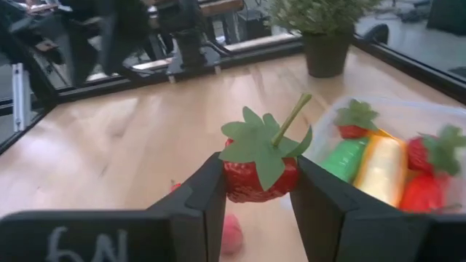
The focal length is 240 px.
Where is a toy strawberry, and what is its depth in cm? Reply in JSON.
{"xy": [259, 153], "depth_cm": 8.9}
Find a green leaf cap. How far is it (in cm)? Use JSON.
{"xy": [442, 144], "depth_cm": 19.2}
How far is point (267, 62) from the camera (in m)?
0.557
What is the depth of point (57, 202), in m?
0.294
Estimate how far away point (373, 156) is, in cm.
21.8
